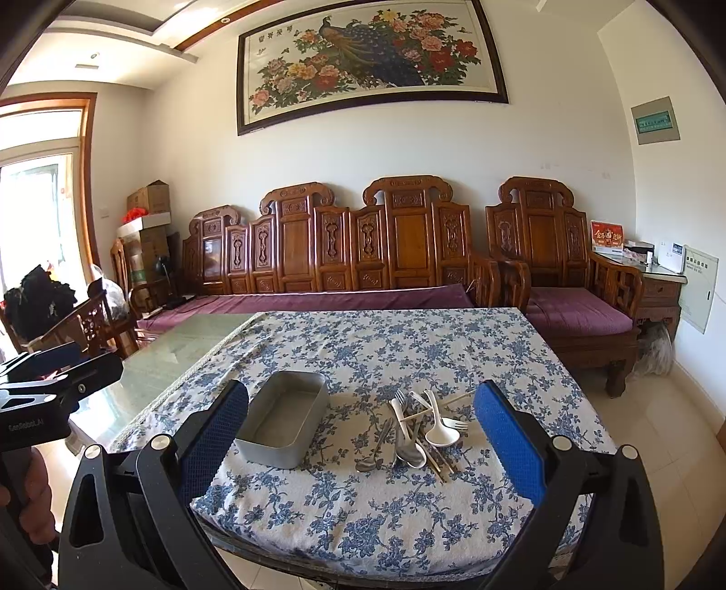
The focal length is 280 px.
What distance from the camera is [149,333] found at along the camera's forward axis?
4.714 ft

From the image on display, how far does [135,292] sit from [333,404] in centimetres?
179.9

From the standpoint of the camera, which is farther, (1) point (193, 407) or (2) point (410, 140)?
(2) point (410, 140)

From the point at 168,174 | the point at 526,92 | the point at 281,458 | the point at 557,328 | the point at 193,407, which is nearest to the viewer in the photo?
the point at 281,458

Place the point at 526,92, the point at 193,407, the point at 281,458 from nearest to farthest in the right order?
the point at 281,458
the point at 193,407
the point at 526,92

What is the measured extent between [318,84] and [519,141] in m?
1.32

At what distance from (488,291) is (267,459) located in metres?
1.01

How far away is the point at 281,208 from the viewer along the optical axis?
5.549 ft

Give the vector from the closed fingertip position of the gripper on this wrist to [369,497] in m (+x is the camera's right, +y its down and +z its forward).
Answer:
(0.010, 0.231, 0.197)

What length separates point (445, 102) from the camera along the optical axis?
4.279 feet

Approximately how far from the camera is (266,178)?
1683mm

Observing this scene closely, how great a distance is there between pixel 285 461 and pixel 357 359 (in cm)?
35.4

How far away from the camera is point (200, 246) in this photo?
1.88 metres

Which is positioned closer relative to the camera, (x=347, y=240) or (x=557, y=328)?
(x=557, y=328)

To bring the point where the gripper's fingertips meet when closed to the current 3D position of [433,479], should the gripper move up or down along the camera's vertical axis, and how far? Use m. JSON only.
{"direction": "down", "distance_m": 0.216}

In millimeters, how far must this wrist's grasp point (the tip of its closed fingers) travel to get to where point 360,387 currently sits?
476

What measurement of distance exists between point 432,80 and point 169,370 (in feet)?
6.38

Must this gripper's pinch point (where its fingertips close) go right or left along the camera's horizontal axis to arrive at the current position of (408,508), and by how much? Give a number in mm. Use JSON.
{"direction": "right", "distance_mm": 63}

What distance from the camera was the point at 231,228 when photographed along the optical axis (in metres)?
1.80

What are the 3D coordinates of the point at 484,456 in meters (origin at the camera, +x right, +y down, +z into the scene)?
(0.194, 0.236, 0.364)

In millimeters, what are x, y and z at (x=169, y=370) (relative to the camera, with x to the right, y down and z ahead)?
(-578, 192, 686)

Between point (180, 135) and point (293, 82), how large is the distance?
111.1cm

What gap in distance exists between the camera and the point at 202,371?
2.205 ft

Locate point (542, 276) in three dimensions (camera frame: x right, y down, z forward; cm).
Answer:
(106.2, -17.7, 138.7)

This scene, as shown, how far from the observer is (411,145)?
4.753ft

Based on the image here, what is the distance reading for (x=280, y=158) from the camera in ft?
5.32

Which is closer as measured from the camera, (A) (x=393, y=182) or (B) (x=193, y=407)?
(B) (x=193, y=407)
